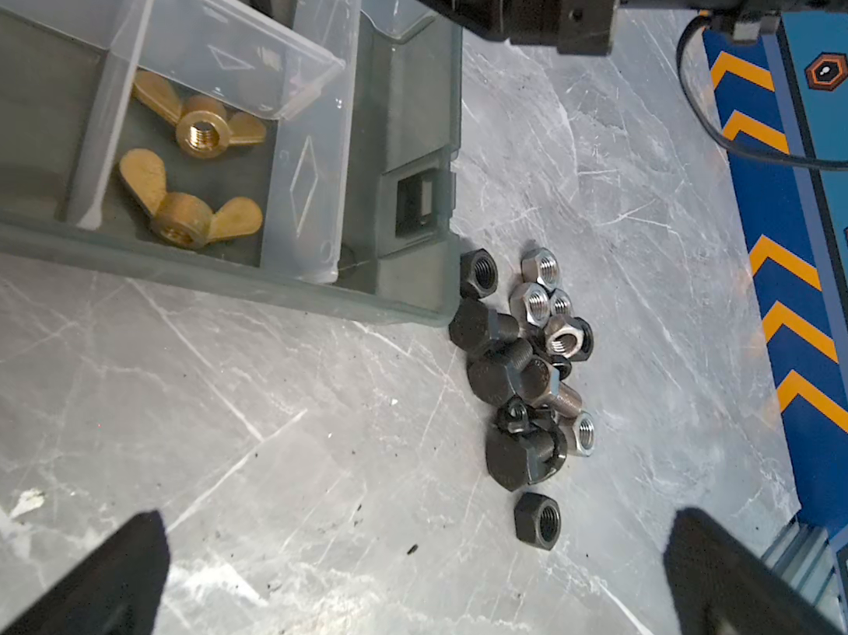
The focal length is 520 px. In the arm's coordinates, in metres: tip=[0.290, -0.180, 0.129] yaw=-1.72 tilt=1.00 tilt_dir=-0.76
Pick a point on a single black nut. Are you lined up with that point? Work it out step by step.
Single black nut: pixel (537, 518)
Where the gripper would land if lowered straight down: (183, 484)
Offset right in the picture ≈ 0.177 m
Offset up in the picture ≈ -0.029 m
Picture right, in the arm's axes = (cos(yaw), sin(yaw)) = (cos(-1.72), sin(-1.72)) = (-0.149, -0.989)
Picture up, in the arm's axes = (-sin(yaw), cos(yaw)) = (0.989, -0.149)
Move = offset right · picture right + offset up · picture up = 0.177 · (-0.149, -0.989) + (-0.029) · (0.989, -0.149) = (-0.055, -0.171) m
Goal = tip + move = (0.290, -0.180) + (-0.055, -0.171) = (0.235, -0.351) m
Length of the move = √((-0.055)² + (-0.171)²) = 0.180 m
Lined up (within 0.02 m)? 0.180 ≥ 0.02, so no
